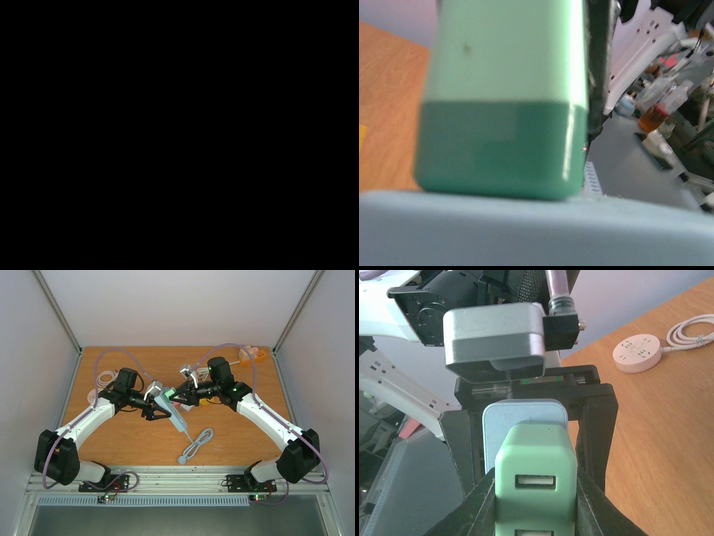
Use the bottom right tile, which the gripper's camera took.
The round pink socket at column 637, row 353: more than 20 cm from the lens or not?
yes

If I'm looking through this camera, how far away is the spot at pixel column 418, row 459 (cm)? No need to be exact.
It's about 73 cm away.

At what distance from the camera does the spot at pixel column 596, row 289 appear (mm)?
Estimated at 602 mm.

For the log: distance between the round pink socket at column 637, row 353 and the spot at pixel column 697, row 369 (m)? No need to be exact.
~0.12 m

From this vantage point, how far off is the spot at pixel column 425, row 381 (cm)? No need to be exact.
73 cm or so.

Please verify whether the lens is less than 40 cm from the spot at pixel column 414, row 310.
yes

